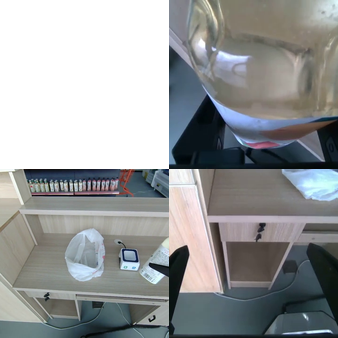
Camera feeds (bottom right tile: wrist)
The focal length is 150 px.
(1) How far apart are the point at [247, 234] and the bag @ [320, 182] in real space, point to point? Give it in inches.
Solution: 10.8 in
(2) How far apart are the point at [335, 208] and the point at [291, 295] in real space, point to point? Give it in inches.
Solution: 28.6 in
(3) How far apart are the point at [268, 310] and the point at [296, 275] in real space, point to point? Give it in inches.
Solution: 13.5 in
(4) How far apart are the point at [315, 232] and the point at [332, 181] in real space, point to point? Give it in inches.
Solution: 6.8 in
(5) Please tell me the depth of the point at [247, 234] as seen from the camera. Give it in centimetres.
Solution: 57.5 cm
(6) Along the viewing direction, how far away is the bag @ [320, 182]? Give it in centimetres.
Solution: 50.9 cm
